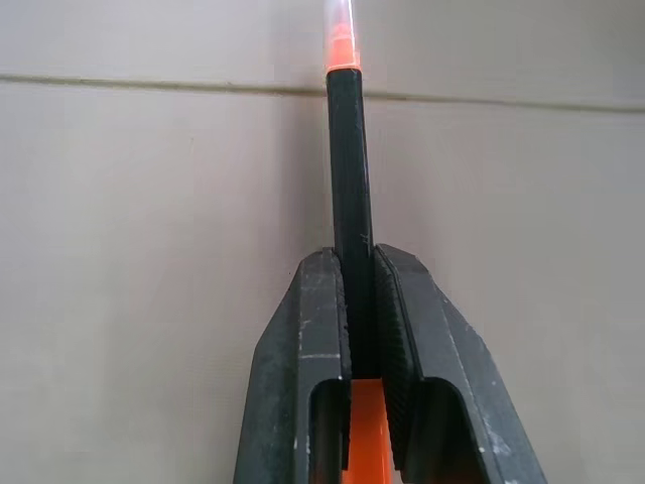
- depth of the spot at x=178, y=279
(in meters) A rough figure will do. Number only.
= 0.10
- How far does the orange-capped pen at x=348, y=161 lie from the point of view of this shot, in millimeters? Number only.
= 101
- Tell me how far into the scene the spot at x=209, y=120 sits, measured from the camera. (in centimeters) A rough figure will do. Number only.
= 12
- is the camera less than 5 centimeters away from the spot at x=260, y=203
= no
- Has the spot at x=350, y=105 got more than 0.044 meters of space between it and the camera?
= yes
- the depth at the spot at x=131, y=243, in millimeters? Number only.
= 106
